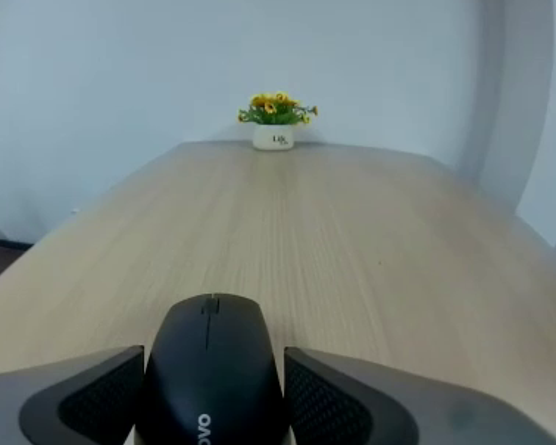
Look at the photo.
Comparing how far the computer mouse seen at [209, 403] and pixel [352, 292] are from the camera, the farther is pixel [352, 292].
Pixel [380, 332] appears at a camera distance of 0.168 m.
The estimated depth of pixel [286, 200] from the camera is 0.367 m.
